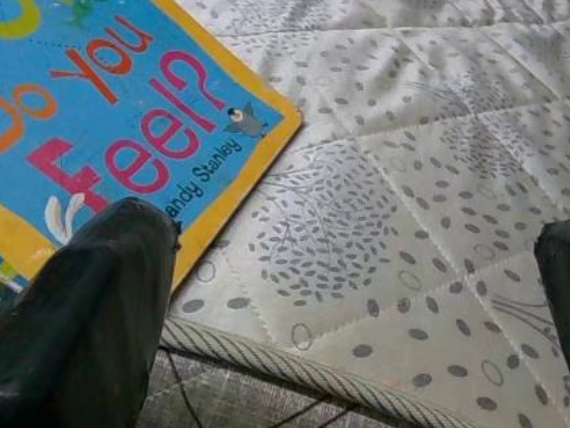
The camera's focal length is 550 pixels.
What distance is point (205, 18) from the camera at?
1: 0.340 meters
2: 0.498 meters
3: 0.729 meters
1
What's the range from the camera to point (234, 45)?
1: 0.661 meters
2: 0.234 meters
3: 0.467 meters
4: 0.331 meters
4
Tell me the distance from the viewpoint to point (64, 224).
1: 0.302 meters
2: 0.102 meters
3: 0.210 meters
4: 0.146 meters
3
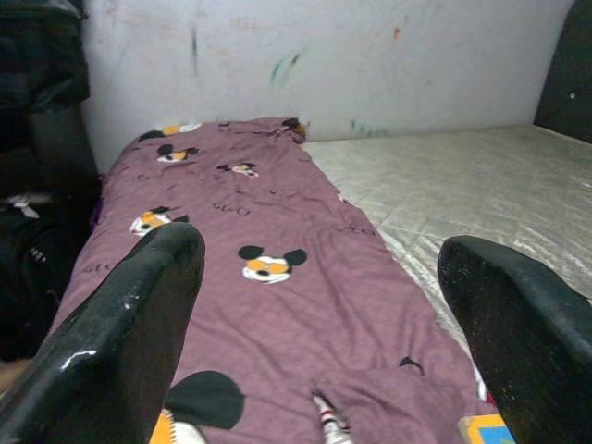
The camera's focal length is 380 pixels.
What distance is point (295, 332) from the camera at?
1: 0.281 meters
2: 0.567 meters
2
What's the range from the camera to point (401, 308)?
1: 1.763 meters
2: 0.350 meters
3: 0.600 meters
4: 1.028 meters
3
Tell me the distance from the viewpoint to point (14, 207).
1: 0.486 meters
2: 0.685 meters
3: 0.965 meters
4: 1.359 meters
3
